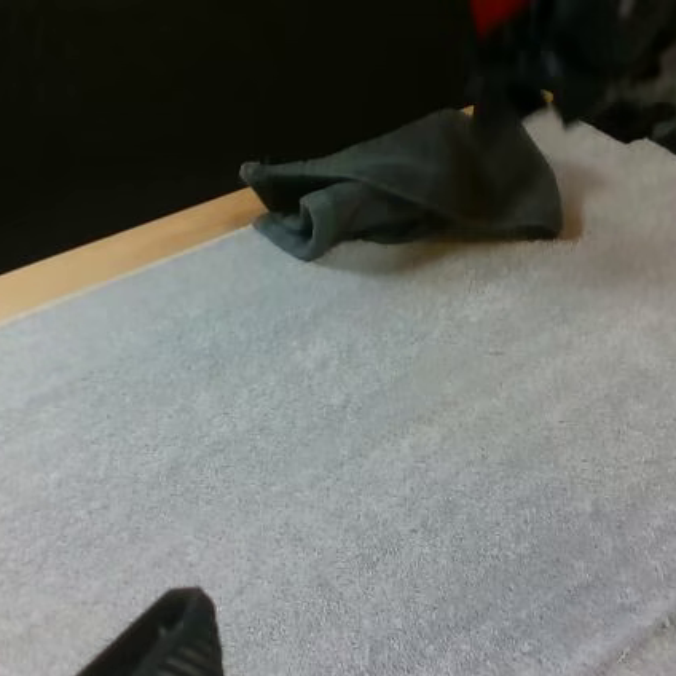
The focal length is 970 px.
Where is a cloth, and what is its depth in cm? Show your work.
Position in the image: (456, 176)
Opposite edges: (261, 196), (550, 169)
Size in pixels = √((550 - 261)² + (196 - 169)²) = 290 px
Actual size ≈ 22.4 cm
Distance = focal length · actual size / size in pixels = 970 · 22.4 / 290 = 74.9 cm
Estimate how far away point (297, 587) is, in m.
0.497
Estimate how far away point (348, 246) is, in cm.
71.6
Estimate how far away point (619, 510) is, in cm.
54.0
